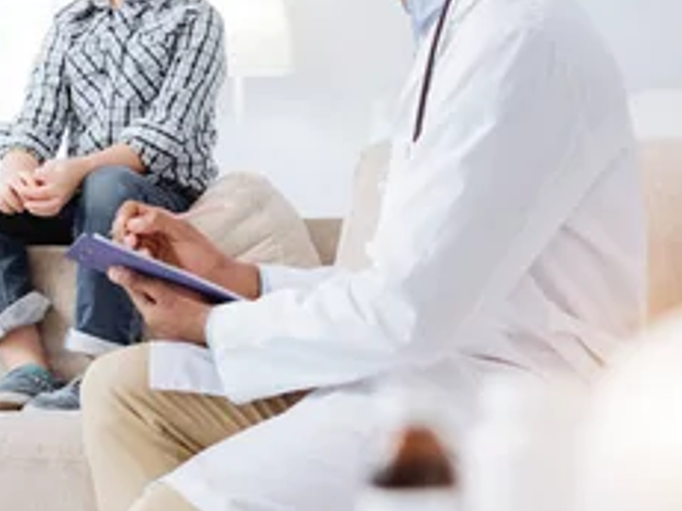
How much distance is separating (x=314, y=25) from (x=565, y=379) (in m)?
4.22

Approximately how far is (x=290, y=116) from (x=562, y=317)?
416 cm

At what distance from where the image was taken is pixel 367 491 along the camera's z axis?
129 centimetres

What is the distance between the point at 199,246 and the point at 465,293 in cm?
47

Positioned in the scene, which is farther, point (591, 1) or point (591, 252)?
point (591, 1)

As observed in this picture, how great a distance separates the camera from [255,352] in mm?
2216

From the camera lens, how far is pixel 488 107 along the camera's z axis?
211cm

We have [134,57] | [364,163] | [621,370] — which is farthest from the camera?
[134,57]

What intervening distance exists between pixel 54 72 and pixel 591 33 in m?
1.95

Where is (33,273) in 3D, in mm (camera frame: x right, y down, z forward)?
(-489, 28, 3612)

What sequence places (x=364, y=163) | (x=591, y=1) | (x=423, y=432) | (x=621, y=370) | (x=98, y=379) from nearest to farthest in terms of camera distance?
(x=621, y=370), (x=423, y=432), (x=98, y=379), (x=364, y=163), (x=591, y=1)

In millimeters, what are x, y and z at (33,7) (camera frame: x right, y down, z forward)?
(-838, -677, 6182)

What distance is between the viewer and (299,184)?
6299 mm

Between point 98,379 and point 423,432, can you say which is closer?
point 423,432

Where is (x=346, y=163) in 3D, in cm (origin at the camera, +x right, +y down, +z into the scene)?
(2, -25, 626)

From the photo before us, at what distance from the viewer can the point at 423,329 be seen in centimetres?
210

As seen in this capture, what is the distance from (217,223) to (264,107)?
2.88 meters

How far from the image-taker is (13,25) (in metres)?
6.20

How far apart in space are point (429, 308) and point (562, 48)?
28 centimetres

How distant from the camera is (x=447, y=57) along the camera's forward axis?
7.20 ft

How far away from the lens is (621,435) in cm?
103

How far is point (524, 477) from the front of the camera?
1.28 meters
